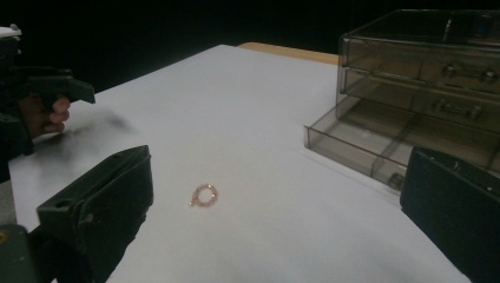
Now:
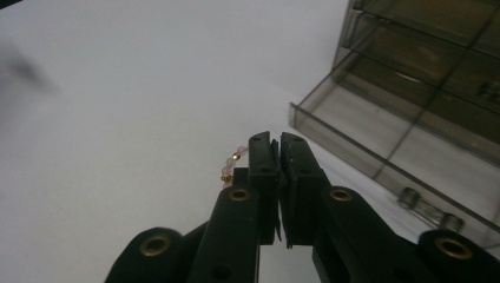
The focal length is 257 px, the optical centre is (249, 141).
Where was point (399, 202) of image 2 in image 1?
[391, 187]
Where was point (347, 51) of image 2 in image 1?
[344, 95]
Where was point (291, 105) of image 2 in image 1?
[305, 127]
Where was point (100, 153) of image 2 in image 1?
[166, 167]
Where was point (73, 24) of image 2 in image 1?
[150, 96]
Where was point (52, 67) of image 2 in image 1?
[134, 120]
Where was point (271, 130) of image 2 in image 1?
[292, 150]
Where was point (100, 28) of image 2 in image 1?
[169, 97]
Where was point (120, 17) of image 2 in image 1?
[183, 90]
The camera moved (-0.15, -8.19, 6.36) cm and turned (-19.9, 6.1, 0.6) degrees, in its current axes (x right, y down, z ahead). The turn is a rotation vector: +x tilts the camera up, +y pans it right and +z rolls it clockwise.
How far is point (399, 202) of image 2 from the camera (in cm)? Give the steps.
In image 1: (391, 187)
Lens distortion: small
With the camera's turn undone = (391, 187) rotated by (19.9, -6.1, -0.6) degrees = (357, 95)
Shift in y = 95 - 202 = -107 px
Pixels from centre = 95 - 141 = -46 px
Depth = (focal length * move down - pixels from centre * move ahead) / shift = (257 * (-8.19) - (-46) * 6.36) / (-107) = (-2104.83 - (-292.56)) / (-107) = -1812.27 / (-107) = 16.9 cm
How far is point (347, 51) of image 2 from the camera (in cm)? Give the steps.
In image 1: (344, 95)
Lens distortion: small
With the camera's turn undone = (344, 95) rotated by (19.9, -6.1, -0.6) degrees = (323, -5)
Shift in y = -5 - 51 = -56 px
Pixels from centre = -5 - 141 = -146 px
Depth = (focal length * move down - pixels from centre * move ahead) / shift = (257 * (-8.19) - (-146) * 6.36) / (-56) = (-2104.83 - (-928.56)) / (-56) = -1176.27 / (-56) = 21.0 cm
